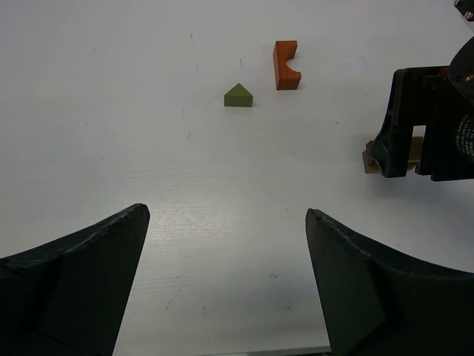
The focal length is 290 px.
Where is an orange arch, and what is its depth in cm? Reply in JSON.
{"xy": [283, 65], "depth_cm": 39.0}
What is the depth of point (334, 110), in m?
0.408
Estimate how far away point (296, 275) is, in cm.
35.8
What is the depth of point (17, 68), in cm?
41.3
